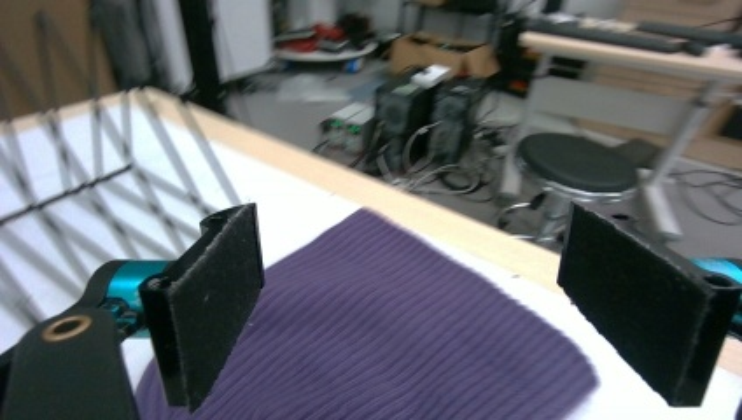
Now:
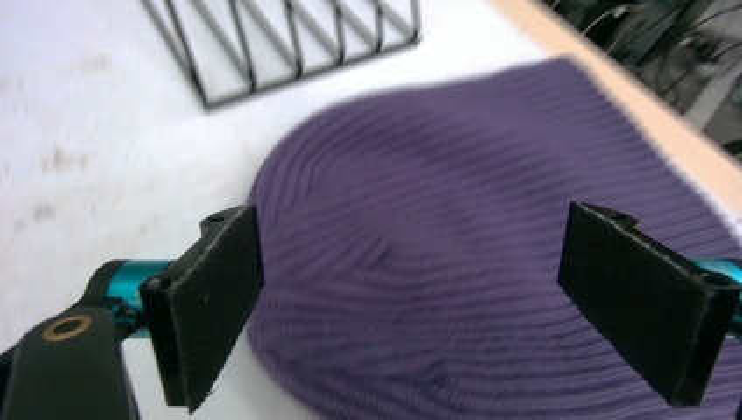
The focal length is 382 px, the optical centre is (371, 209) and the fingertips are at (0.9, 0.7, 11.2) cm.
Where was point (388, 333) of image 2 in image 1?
out of view
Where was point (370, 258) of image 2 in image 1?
out of view
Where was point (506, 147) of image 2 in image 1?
[335, 295]
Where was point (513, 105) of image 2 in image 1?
[334, 259]
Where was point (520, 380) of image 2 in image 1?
out of view
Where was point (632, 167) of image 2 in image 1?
[429, 271]
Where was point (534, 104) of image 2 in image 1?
[349, 251]
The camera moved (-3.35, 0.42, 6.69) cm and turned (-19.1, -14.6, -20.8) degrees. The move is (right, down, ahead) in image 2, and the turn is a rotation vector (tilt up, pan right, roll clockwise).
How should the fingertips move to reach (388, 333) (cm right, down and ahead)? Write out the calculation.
Same point in image 1: out of view, so can't triangulate
Depth by eye: about 15.6 cm
Right of the camera = (x - centre x) * depth / focal length = (388 - 371) * 15.6 / 382 = 0.7 cm
Down from the camera = (y - centre y) * depth / focal length = (333 - 209) * 15.6 / 382 = 5.1 cm
From the fingertips = (right, down, depth) - fingertips = (0.7, 5.1, 15.6) - (0.9, 0.7, 11.2) = (-0.2, 4.4, 4.4) cm
Would closing now pinch that exact spot? no
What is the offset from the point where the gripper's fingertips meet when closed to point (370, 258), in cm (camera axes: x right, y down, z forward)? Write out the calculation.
Same point in image 1: out of view, so can't triangulate
Depth by eye: about 16.6 cm
Right of the camera = (x - centre x) * depth / focal length = (370 - 371) * 16.6 / 382 = 0.0 cm
Down from the camera = (y - centre y) * depth / focal length = (258 - 209) * 16.6 / 382 = 2.1 cm
From the fingertips = (right, down, depth) - fingertips = (0.0, 2.1, 16.6) - (0.9, 0.7, 11.2) = (-0.9, 1.4, 5.4) cm
Would closing now pinch that exact spot? no
